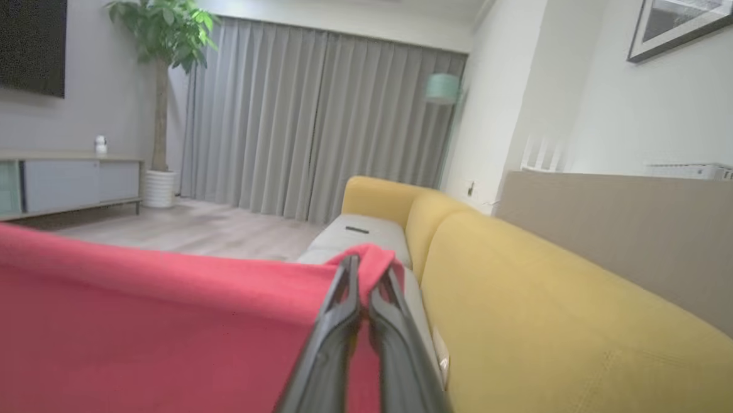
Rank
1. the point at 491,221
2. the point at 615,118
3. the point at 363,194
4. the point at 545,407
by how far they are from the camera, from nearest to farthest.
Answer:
1. the point at 545,407
2. the point at 491,221
3. the point at 615,118
4. the point at 363,194

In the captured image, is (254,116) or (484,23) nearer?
(484,23)

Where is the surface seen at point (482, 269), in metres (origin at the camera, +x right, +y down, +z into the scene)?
(0.286, 0.156, 0.756)

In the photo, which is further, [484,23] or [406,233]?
[484,23]

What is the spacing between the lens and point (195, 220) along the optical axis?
9.413 feet

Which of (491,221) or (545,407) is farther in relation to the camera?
(491,221)

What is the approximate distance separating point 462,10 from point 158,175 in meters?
3.352

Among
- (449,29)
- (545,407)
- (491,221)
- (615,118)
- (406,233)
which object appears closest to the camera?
(545,407)

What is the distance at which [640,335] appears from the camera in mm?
362

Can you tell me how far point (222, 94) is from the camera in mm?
3677

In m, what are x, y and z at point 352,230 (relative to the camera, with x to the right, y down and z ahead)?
(-0.086, 0.154, 1.945)

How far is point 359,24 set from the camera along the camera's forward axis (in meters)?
3.442

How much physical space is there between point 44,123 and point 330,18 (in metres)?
2.700

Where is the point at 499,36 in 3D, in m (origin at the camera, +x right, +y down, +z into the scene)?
(0.932, -1.189, 2.289)

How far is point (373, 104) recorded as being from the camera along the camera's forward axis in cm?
357.5

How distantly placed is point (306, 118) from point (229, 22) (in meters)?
1.334

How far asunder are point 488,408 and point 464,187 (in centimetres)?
195.0

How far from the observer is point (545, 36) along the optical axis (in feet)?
5.050

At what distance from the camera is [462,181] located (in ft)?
8.034

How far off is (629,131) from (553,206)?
45.0 cm

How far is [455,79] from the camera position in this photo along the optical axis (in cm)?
289.1

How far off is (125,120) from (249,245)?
1714 millimetres

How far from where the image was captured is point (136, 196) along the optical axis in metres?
2.652
